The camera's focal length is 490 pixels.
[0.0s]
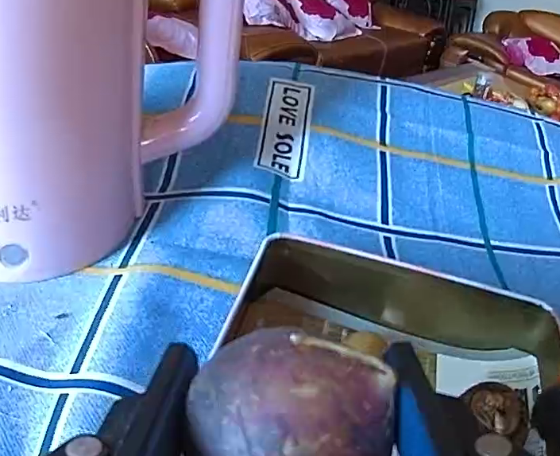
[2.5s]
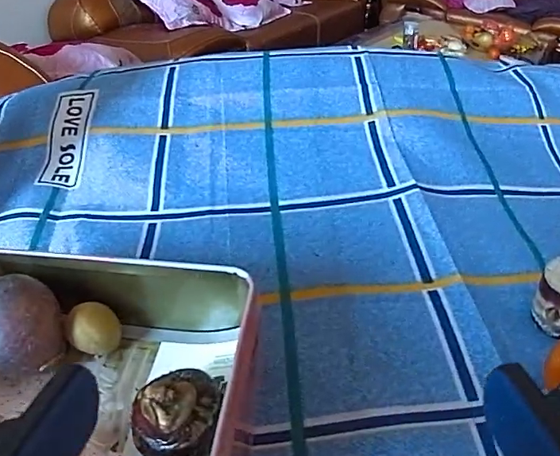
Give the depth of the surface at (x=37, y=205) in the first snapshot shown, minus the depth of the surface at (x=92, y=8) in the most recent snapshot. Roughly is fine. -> -182 cm.
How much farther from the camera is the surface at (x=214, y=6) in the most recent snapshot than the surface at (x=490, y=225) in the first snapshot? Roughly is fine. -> 190 cm.
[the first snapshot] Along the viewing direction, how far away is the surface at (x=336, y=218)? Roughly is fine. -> 32 cm.
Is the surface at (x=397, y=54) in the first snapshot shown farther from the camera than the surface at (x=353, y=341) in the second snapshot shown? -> Yep.
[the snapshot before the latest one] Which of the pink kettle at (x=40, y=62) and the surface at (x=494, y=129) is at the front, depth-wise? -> The pink kettle at (x=40, y=62).
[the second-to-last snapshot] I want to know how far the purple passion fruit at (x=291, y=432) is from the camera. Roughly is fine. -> 8 cm.
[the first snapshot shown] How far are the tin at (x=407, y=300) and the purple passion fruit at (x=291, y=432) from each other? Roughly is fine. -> 16 cm.
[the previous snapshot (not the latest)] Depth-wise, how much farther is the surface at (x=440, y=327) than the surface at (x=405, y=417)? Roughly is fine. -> 14 cm.
